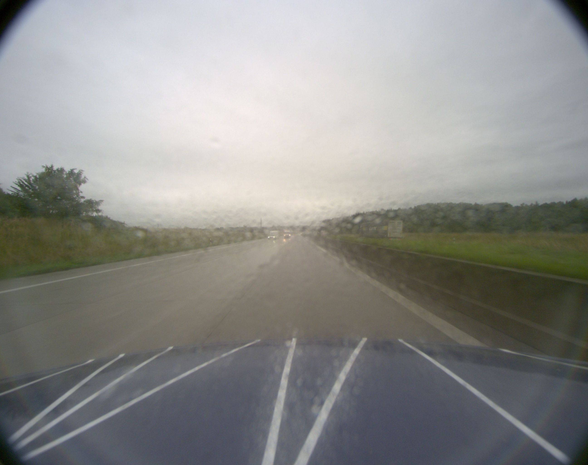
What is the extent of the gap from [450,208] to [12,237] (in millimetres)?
71447

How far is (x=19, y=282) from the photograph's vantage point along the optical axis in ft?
27.1

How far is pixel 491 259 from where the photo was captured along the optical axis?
4.86 metres

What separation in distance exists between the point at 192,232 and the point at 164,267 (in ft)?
87.4

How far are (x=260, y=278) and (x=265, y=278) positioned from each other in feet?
0.73

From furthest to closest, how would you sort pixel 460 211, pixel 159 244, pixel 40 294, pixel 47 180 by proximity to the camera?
pixel 460 211, pixel 47 180, pixel 159 244, pixel 40 294

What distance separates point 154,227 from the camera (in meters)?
28.0

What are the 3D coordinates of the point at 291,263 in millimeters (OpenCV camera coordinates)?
(-187, 1546, 11124)

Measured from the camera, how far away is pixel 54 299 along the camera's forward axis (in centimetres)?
580

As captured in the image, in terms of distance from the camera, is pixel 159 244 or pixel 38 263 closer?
pixel 38 263

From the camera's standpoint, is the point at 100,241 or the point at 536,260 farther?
the point at 100,241

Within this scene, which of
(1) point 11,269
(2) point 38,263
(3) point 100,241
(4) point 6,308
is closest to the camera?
(4) point 6,308

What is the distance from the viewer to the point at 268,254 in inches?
615

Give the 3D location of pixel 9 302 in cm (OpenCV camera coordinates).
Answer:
(-779, 185, 564)

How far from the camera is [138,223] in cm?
2531

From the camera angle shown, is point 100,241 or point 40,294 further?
point 100,241

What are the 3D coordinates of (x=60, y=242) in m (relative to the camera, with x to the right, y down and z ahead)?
(-16.87, 0.54, 14.86)

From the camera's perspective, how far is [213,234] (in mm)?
42694

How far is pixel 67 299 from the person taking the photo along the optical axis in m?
5.82

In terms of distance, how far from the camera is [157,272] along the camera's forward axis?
9.50m

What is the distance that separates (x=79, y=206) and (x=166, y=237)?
60.7ft

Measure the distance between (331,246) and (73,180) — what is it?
40.7 metres

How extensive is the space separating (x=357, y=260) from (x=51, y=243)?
20138 mm
